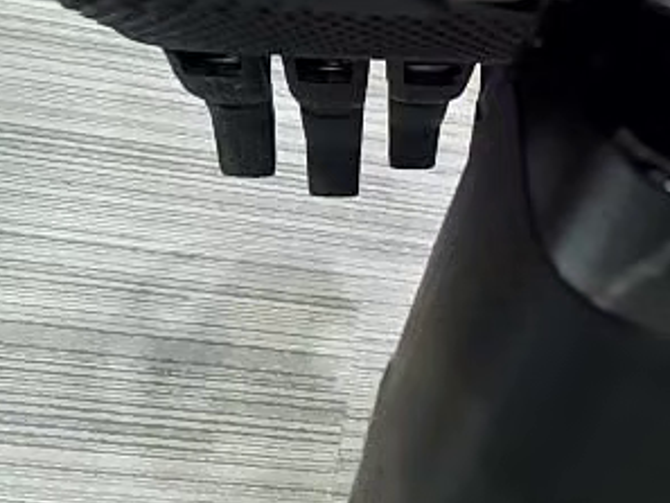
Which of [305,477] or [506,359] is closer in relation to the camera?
[506,359]

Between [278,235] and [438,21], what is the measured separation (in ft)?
1.956

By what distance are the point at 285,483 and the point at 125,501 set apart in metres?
0.131

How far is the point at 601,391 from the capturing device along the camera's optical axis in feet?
0.292

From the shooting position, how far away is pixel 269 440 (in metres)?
0.626

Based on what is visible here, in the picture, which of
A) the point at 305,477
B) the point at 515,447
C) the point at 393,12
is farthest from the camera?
the point at 305,477

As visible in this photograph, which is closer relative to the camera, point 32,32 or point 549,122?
point 549,122

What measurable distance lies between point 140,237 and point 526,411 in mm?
605

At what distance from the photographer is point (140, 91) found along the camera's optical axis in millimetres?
698

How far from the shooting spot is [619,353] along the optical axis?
86 millimetres

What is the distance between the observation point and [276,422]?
63.0 centimetres

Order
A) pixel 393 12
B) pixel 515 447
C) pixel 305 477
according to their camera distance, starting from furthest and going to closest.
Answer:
pixel 305 477, pixel 515 447, pixel 393 12

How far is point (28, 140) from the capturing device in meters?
0.682

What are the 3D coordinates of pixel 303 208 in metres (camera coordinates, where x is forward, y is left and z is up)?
(0.675, 0.030, 0.043)

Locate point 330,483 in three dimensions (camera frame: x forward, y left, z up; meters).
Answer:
(0.614, 0.001, -0.197)

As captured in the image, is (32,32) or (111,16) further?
(32,32)

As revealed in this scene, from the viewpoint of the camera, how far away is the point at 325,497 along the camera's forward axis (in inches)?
24.08

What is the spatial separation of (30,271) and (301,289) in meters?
0.240

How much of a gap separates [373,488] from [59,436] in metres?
0.566

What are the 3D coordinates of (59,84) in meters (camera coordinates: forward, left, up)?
(0.696, 0.268, 0.167)

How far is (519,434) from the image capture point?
0.309 feet

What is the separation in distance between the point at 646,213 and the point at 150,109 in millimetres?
669

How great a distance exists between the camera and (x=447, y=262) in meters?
0.108
